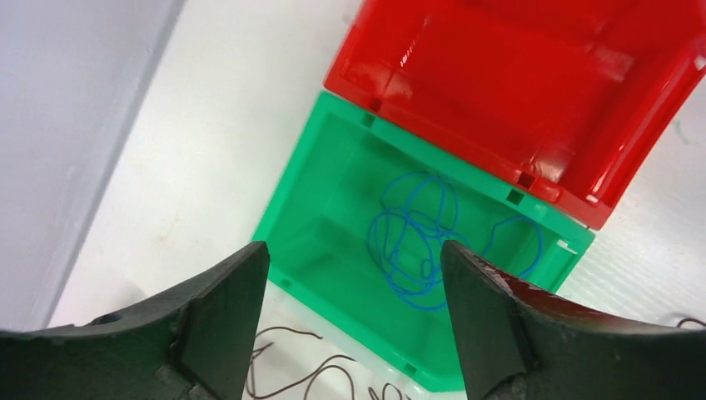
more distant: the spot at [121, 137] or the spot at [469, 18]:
the spot at [121, 137]
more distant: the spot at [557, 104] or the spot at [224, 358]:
the spot at [557, 104]
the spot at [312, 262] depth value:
25.8 cm
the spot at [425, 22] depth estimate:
26.3 cm
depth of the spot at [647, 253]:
23.2 cm
